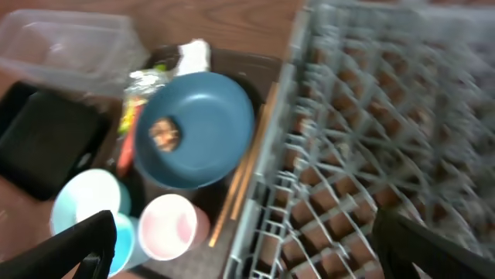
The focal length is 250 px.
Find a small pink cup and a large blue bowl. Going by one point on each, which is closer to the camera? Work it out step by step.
Small pink cup: at (174, 222), depth ~ 31.7 cm
Large blue bowl: at (205, 101), depth ~ 45.8 cm
Compare the depths: 31.7 < 45.8
Closer to the camera: small pink cup
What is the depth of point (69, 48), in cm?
60.6
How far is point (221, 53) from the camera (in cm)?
50.1
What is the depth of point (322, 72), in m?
0.424
